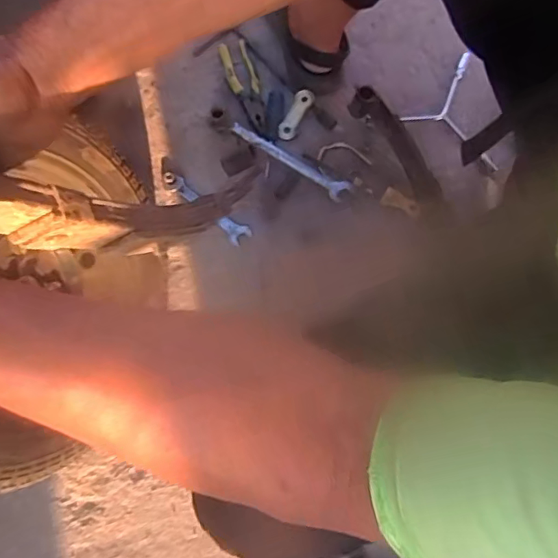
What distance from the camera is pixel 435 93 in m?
0.943

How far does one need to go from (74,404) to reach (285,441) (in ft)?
0.305

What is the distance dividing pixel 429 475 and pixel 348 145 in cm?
75.9

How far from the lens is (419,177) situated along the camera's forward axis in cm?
84.7

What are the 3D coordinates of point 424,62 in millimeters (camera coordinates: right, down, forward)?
(275, -408, 983)

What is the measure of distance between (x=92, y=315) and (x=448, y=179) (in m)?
0.735

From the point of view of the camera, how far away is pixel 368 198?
0.844 m

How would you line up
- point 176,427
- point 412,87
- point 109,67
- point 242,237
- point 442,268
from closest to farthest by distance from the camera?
point 176,427
point 109,67
point 442,268
point 242,237
point 412,87

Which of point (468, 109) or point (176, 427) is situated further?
point (468, 109)

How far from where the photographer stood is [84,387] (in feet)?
0.721

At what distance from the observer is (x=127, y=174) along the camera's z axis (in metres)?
0.704

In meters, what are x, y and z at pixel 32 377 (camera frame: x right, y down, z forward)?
(-0.101, 0.041, 0.214)

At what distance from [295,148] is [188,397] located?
2.377ft

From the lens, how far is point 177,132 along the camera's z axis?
903mm

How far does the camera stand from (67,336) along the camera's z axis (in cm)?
22.4

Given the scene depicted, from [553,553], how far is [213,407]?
13.6cm

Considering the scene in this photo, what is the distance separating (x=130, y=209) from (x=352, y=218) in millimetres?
482

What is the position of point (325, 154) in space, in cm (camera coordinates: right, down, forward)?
(7.9, -21.2, 89.0)

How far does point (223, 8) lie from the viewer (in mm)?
310

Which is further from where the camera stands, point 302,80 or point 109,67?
point 302,80

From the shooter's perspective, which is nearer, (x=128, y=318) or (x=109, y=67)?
(x=128, y=318)

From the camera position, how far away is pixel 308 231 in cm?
82.6

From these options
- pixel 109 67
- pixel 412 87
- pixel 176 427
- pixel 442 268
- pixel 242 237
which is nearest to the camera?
pixel 176 427
